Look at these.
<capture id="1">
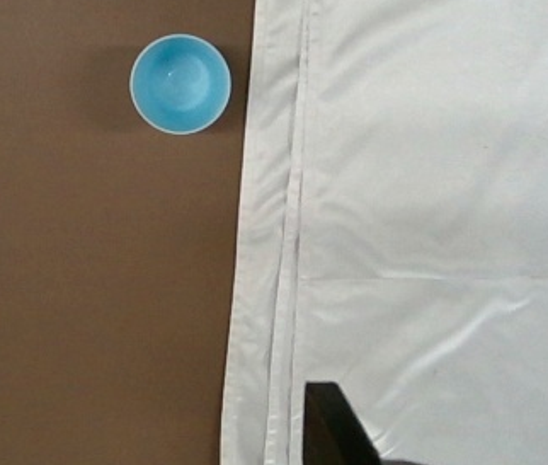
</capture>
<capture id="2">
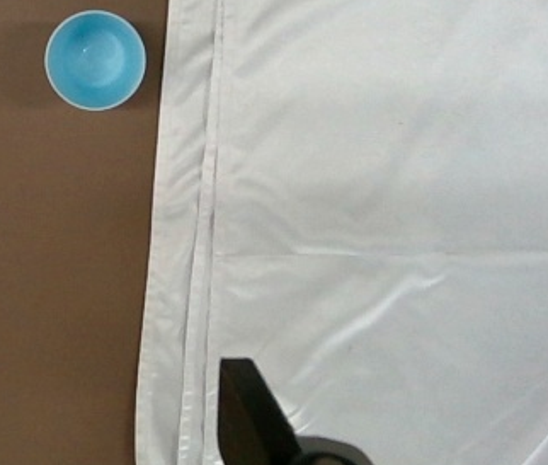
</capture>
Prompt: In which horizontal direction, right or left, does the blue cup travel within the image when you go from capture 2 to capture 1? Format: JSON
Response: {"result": "right"}

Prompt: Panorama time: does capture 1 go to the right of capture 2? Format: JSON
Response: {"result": "no"}

